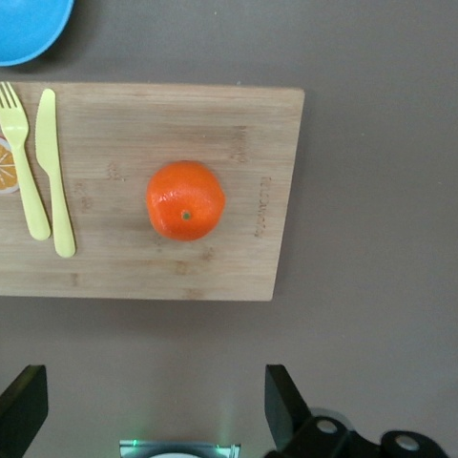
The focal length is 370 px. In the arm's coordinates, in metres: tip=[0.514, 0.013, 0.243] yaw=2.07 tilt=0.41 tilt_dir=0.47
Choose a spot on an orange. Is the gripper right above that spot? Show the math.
Orange: at (184, 195)
Spot straight below the gripper: (169, 203)
Gap right in the image ≈ 0.013 m
Gap up in the image ≈ 0.008 m
Image right, in the arm's axes = (cos(yaw), sin(yaw)) = (cos(2.07), sin(2.07)) = (-0.479, 0.878)
Image up, in the arm's axes = (-sin(yaw), cos(yaw)) = (-0.878, -0.479)
Move = gap right × image right + gap up × image up = 0.013 × (-0.479, 0.878) + 0.008 × (-0.878, -0.479) = (-0.013, 0.008) m
Target = tip + move = (0.514, 0.013) + (-0.013, 0.008) = (0.501, 0.021) m
Length of the move = √((-0.013)² + 0.008²) = 0.015 m
Lined up (within 0.02 m)? 0.015 < 0.02, so yes
